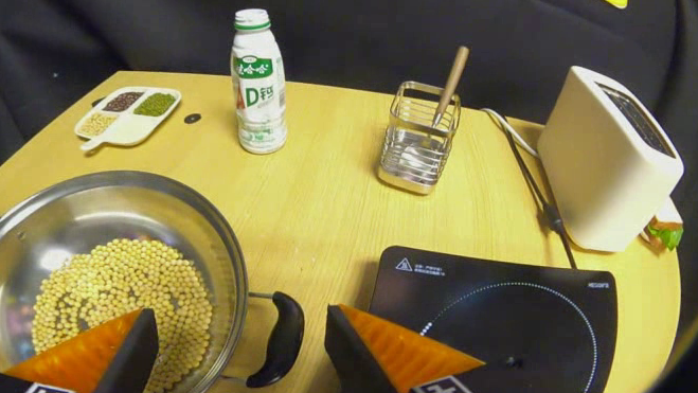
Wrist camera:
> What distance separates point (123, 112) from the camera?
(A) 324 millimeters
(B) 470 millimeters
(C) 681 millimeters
B
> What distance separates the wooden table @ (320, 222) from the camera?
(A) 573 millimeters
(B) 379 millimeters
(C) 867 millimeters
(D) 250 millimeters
B
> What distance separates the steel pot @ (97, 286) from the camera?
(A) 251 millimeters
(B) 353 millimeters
A
